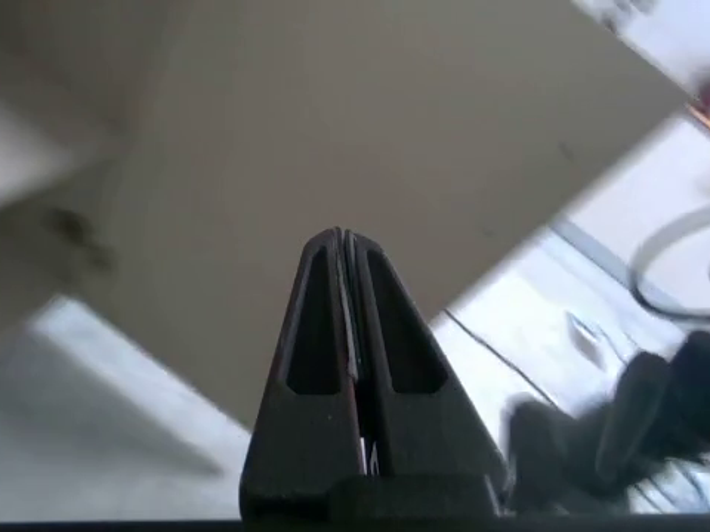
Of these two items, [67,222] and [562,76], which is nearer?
[562,76]

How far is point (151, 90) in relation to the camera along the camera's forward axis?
49.6cm

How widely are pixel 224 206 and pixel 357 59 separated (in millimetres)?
223

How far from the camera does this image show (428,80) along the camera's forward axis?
439 millimetres

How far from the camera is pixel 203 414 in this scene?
83.6 centimetres

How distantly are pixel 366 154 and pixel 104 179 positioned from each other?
329 mm

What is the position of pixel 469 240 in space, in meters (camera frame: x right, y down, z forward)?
(0.115, -0.026, 0.502)

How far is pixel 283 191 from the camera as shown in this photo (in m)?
0.524

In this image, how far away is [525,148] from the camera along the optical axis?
1.479 ft

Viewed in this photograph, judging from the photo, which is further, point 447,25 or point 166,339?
point 166,339

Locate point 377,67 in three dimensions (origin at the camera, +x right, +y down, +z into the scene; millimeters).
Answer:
(20, -180, 441)

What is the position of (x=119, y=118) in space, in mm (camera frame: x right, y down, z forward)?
(-265, -165, 517)

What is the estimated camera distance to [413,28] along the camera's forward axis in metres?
0.419

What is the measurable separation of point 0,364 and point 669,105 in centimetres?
83.6

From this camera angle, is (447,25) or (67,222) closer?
(447,25)

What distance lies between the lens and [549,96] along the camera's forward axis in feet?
1.403

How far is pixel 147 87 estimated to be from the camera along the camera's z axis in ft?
1.623

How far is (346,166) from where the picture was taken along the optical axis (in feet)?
1.623

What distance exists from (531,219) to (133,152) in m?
0.437

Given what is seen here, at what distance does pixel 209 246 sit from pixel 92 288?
0.759 feet

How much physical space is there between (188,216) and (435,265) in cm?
29.6
